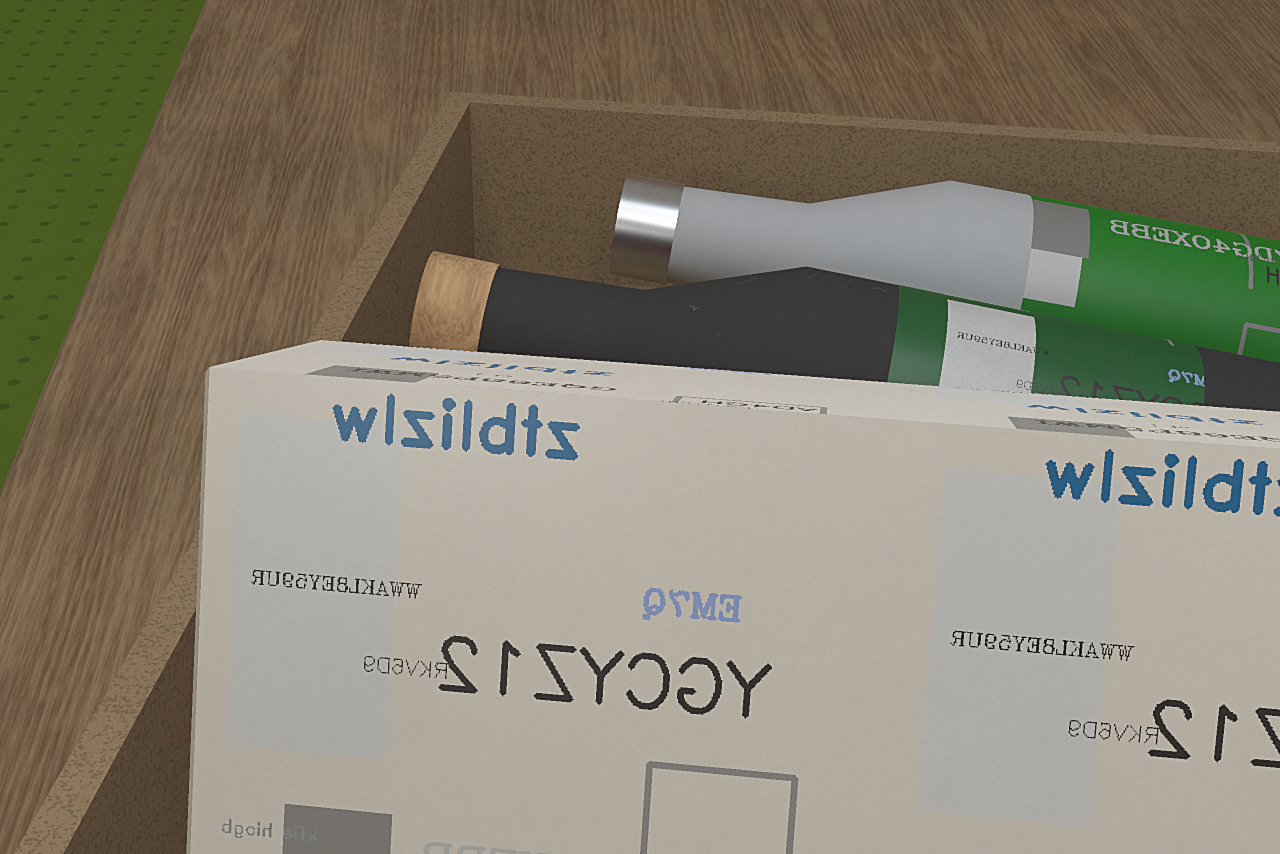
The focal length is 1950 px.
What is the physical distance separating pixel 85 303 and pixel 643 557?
48.0cm

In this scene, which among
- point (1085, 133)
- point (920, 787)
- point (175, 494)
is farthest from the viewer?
point (1085, 133)

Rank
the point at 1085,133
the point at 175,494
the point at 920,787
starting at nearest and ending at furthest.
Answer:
the point at 920,787
the point at 175,494
the point at 1085,133

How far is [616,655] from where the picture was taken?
0.833 feet

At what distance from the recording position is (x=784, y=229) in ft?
1.833

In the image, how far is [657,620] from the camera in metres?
0.253

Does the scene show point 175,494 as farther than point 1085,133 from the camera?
No

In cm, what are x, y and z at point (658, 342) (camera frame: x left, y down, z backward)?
(-0.5, -2.1, -47.5)

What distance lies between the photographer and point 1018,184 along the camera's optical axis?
643 mm

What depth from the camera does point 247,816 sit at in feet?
0.859

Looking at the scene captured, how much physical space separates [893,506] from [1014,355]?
0.747ft

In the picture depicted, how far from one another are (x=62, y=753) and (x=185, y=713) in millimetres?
92

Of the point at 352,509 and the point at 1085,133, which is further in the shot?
the point at 1085,133

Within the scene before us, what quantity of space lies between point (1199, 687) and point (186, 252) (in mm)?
541

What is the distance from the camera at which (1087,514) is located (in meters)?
0.245

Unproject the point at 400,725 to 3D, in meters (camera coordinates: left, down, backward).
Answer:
(0.032, 0.040, -0.258)

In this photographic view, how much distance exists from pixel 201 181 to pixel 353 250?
3.59 inches

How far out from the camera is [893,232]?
550 mm

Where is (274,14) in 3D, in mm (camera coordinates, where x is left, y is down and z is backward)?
(178, -201, -948)

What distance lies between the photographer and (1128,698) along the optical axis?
9.74 inches

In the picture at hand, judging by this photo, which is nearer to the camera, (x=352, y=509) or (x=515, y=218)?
(x=352, y=509)

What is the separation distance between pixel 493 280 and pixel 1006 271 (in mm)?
150

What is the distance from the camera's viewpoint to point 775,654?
0.826 ft
